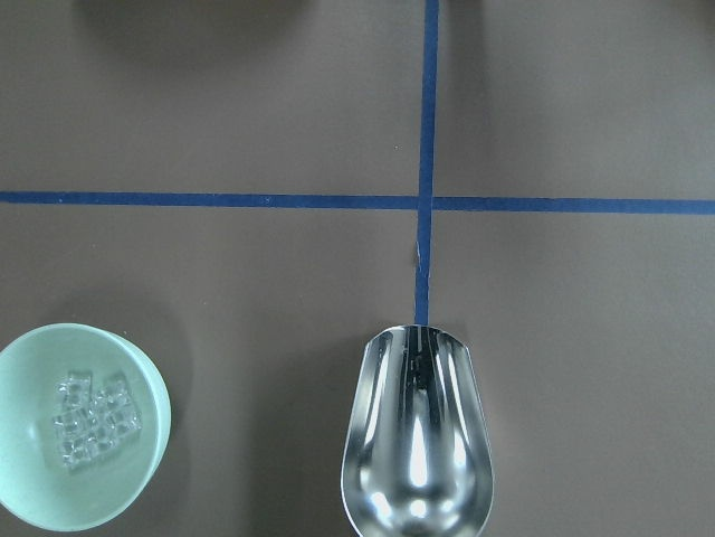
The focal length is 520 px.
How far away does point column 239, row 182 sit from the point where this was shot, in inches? Around 15.6 inches.
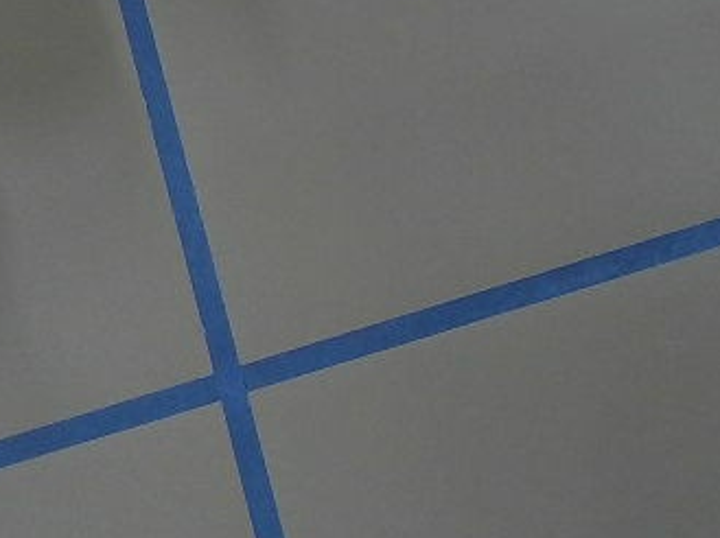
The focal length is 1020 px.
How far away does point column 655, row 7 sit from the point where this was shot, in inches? Around 14.4 inches.
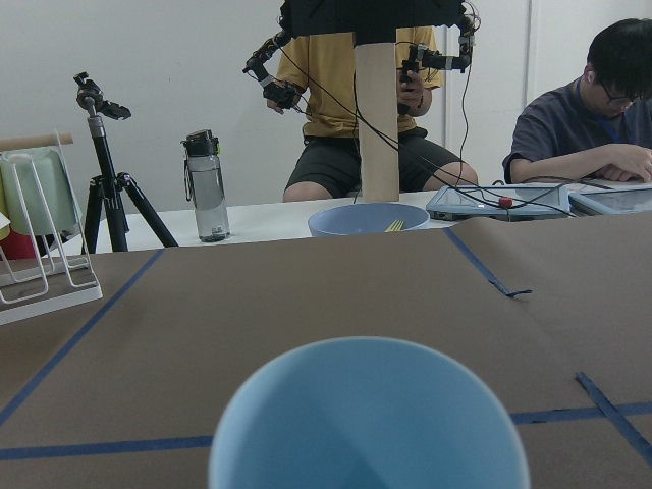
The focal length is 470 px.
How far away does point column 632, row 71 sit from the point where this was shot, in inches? Around 47.8 inches.
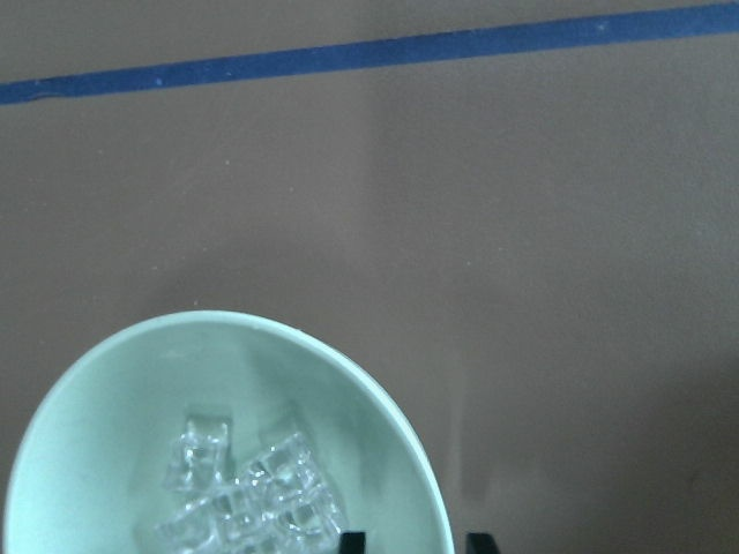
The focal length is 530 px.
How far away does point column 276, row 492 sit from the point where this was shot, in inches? Around 7.6 inches.
